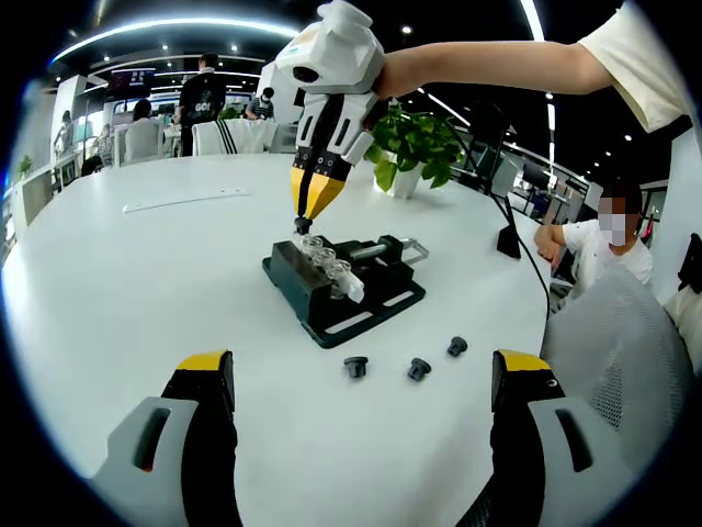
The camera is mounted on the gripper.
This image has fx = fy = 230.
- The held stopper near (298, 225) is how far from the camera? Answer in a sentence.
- From where the picture was taken, the held stopper near (298, 225) is about 230 millimeters away.
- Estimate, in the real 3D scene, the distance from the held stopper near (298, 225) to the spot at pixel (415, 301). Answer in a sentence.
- Measured in 3D, the distance from the held stopper near (298, 225) to the spot at pixel (415, 301) is 156 millimeters.
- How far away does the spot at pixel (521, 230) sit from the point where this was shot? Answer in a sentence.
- The picture puts the spot at pixel (521, 230) at a depth of 851 millimeters.
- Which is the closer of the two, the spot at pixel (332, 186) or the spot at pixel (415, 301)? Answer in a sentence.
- Looking at the spot at pixel (332, 186) and the spot at pixel (415, 301), the camera sits closer to the spot at pixel (332, 186).
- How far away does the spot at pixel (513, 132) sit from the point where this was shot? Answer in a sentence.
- The distance from the camera to the spot at pixel (513, 132) comes out to 4318 millimeters.
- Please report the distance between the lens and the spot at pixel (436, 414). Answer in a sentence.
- The distance from the camera to the spot at pixel (436, 414) comes out to 143 millimeters.
